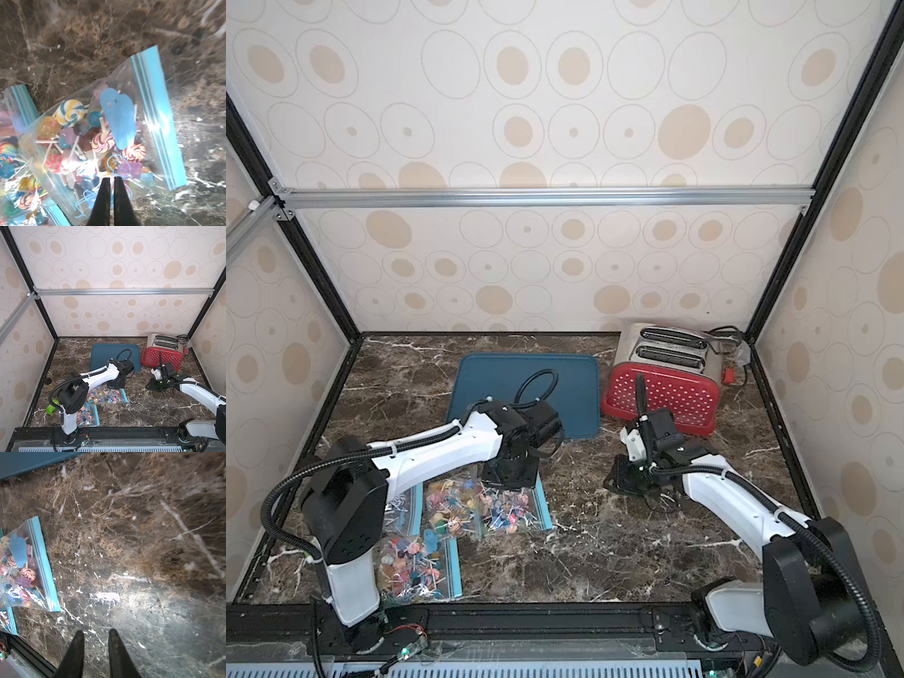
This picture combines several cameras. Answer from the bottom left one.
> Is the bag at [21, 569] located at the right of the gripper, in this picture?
no
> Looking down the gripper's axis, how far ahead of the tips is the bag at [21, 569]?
146 millimeters
